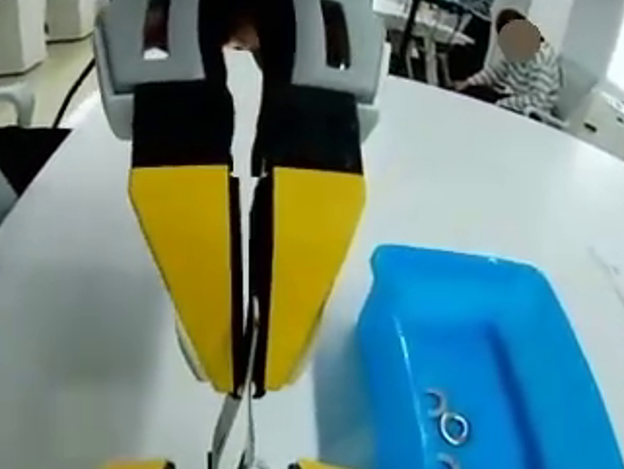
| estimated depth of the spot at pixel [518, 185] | 47 cm. |
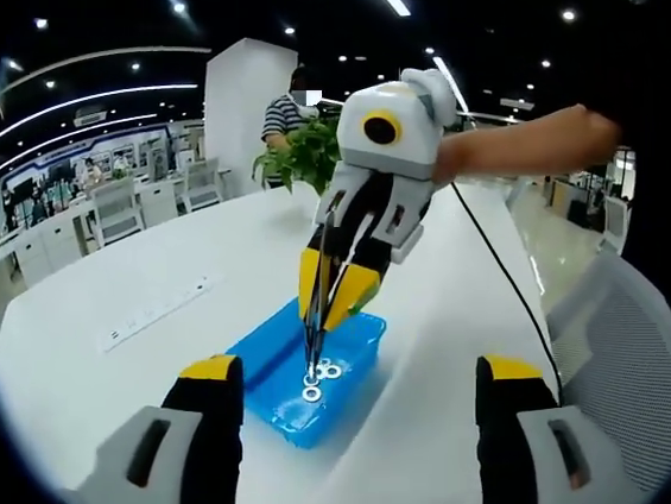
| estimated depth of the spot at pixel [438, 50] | 270 cm. |
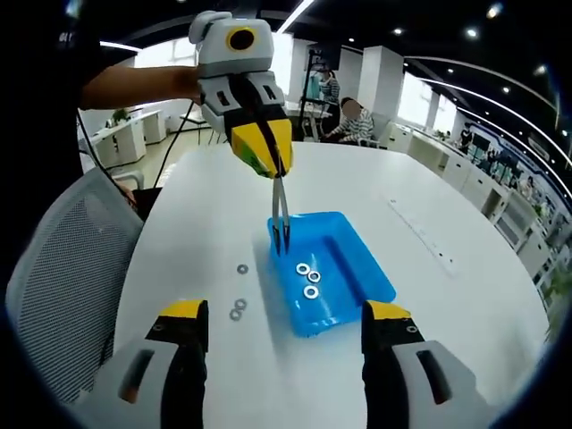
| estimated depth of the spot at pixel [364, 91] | 322 cm. |
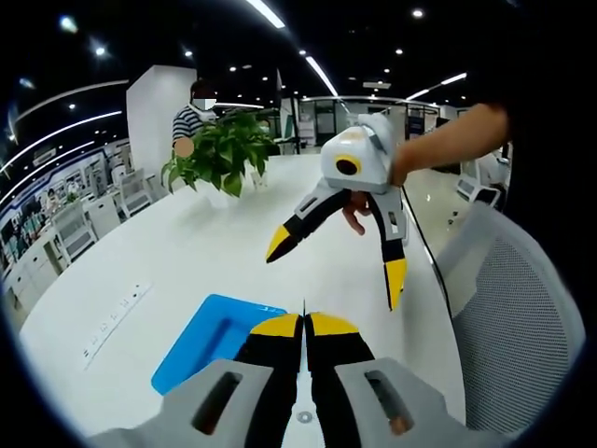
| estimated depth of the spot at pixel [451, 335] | 19 cm. |
